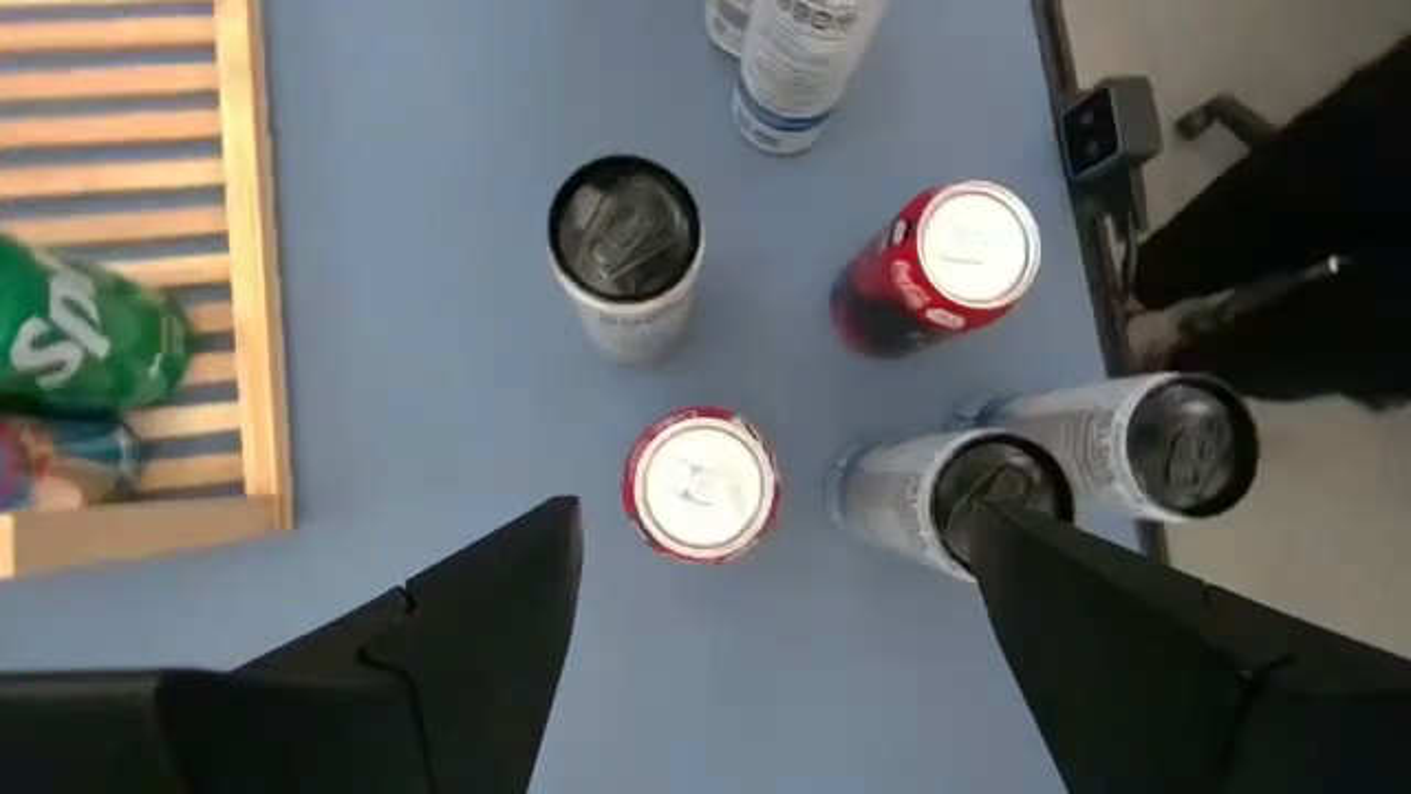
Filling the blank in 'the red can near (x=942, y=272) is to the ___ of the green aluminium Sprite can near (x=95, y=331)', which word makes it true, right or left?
Right
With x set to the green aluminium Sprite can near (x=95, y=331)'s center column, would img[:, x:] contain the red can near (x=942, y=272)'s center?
Yes
